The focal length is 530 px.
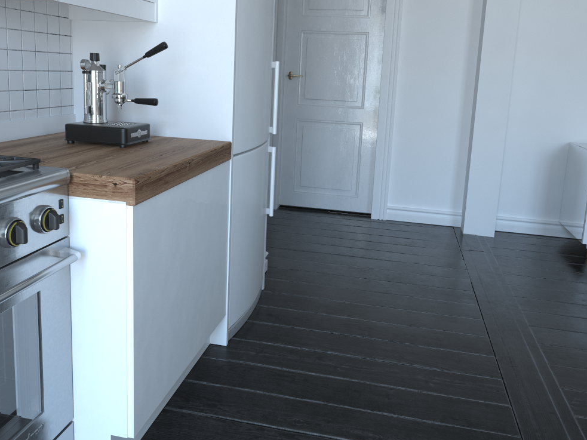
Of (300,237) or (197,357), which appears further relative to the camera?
(300,237)

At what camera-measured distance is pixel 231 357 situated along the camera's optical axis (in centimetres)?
223

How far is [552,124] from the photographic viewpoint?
388cm

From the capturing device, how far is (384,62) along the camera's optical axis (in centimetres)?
397

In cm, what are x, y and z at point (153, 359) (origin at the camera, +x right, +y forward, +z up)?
(-41, 161, -41)

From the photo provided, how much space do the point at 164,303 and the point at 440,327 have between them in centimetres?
146

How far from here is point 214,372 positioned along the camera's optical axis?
212cm

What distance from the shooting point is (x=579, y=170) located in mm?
3643

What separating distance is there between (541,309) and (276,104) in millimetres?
1734

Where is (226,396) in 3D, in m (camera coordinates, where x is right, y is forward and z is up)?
(-0.24, 1.98, -0.63)

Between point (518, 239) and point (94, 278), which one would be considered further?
point (518, 239)

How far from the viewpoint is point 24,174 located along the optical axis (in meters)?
1.27

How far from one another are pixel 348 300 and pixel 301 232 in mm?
1148

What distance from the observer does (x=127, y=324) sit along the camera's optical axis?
4.76 feet

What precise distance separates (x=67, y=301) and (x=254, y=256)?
3.78 feet

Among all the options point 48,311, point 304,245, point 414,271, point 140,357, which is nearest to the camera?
point 48,311

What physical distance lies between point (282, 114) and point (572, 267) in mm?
2395

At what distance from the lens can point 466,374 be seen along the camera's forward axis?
220cm

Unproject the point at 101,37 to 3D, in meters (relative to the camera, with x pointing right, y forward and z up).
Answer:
(-0.78, 2.07, 0.74)

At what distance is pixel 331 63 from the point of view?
4.13 meters

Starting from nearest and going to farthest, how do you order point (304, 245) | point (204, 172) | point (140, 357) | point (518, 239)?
point (140, 357)
point (204, 172)
point (304, 245)
point (518, 239)

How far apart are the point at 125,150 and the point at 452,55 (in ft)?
9.70
